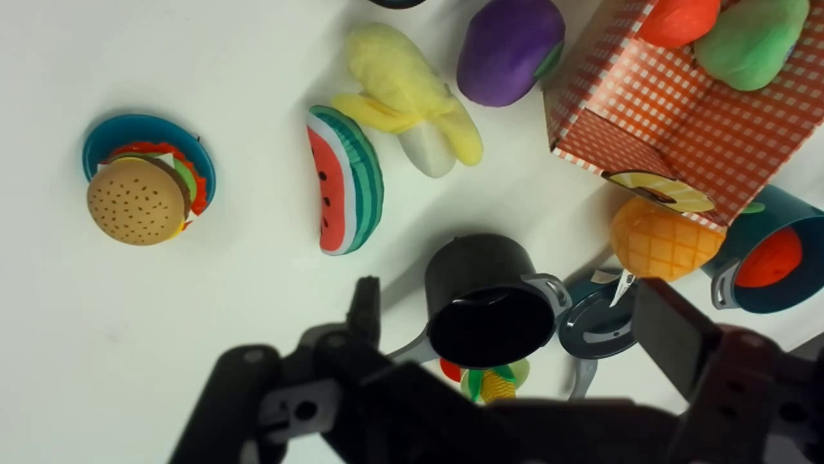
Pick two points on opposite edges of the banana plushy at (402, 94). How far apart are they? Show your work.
True size ≈ 12.2 cm
Opposite edges: (346, 54), (481, 152)
Size in the image = √((481 - 346)² + (152 - 54)²) = 167 px
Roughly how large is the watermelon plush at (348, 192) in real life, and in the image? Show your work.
True size ≈ 11.9 cm
Opposite edges: (340, 112), (355, 250)
Size in the image = √((355 - 340)² + (250 - 112)²) = 139 px
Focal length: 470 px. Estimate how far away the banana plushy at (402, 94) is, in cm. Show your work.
Depth = focal length × true size / size in the image = 470 × 12.2 / 167 = 34.3 cm
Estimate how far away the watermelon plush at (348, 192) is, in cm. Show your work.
Depth = focal length × true size / size in the image = 470 × 11.9 / 139 = 40.2 cm
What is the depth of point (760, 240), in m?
0.42
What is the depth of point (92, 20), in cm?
32.9
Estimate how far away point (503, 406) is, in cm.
9.5
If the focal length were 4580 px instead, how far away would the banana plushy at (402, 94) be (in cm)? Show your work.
Depth = focal length × true size / size in the image = 4580 × 12.2 / 167 = 334.6 cm
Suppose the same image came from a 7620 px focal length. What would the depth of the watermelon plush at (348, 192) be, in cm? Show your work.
Depth = focal length × true size / size in the image = 7620 × 11.9 / 139 = 652.4 cm
